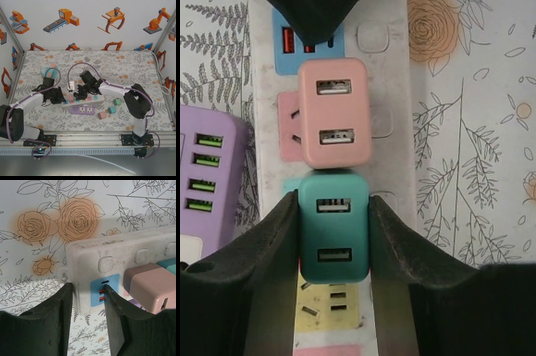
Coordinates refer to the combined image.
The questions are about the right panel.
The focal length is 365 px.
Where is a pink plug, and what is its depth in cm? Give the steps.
Position in the image: (334, 111)
Endpoints: (331, 59), (337, 168)
Size in the image = √((337 - 331)² + (168 - 59)²) = 109 px
True size ≈ 3.9 cm
Distance from the camera = focal length × true size / size in the image = 365 × 3.9 / 109 = 13.1 cm
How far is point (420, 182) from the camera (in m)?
0.212
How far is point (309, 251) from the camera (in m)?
0.130
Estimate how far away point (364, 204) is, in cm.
13.2
